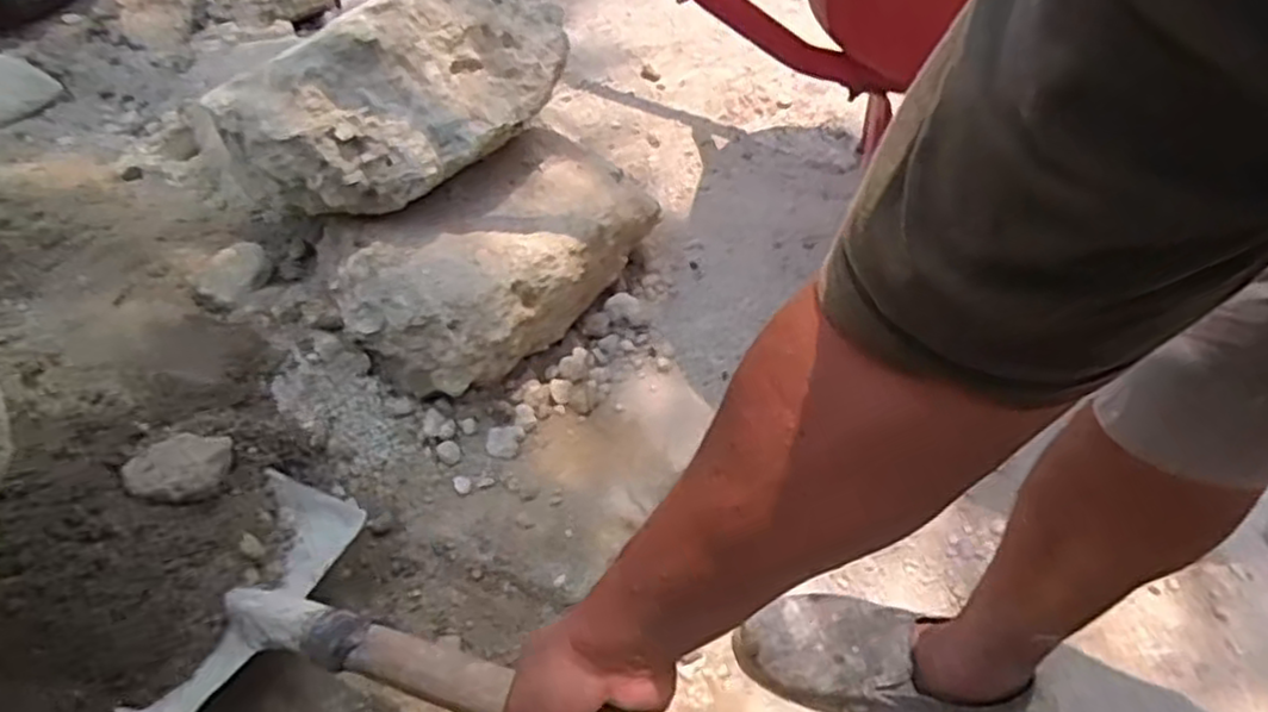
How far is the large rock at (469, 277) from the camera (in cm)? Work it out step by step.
Edge pixels: (343, 333), (649, 193)
Physical size ≈ 38.8 cm
Apparent size = sqrt((649 - 343)^2 + (333 - 193)^2) = 337 px
Focal length ≈ 840 px
Distance = focal length * physical size / apparent size = 840 * 38.8 / 337 = 96.7 cm
